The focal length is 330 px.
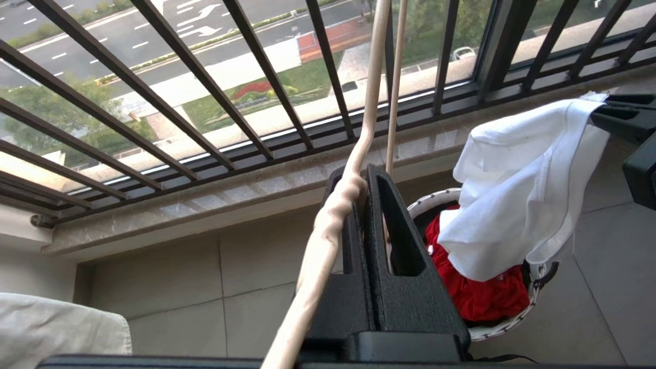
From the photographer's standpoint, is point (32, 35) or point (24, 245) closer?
point (32, 35)

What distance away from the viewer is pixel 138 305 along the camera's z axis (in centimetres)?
136.4

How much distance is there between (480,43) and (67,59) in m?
0.952

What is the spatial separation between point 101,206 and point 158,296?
0.443m

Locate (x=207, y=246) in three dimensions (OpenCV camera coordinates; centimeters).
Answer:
(-50.7, 24.0, 137.5)

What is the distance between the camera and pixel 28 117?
0.721 metres

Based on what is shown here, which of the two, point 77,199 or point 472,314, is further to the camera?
point 77,199

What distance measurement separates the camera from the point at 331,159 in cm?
111.6

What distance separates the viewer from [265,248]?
132.9 centimetres

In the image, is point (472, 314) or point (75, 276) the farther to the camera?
point (75, 276)

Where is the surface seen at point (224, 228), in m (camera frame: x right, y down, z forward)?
(-0.439, 0.167, 1.393)

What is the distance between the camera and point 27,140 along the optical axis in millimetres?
829

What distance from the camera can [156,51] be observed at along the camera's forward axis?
2.173ft

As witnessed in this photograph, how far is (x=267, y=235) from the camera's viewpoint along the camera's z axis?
134.1 centimetres

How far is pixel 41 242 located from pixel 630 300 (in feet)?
6.491

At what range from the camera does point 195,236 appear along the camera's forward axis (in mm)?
1407

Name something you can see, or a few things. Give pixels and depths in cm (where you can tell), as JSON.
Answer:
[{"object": "hanger", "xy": [375, 67]}, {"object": "red garment", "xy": [476, 294], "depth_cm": 78.4}]

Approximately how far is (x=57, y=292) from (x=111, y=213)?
0.413m
